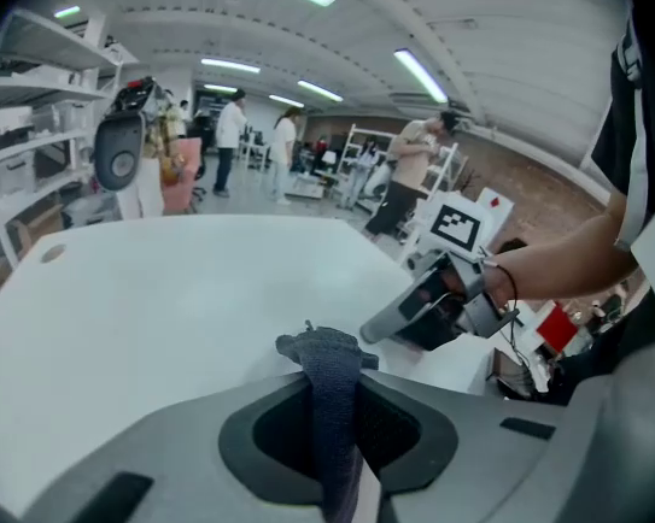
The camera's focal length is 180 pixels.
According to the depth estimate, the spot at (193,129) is one hundred eighty-one centimetres from the camera.
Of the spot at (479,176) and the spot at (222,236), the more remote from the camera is the spot at (479,176).
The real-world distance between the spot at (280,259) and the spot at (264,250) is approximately four centimetres.
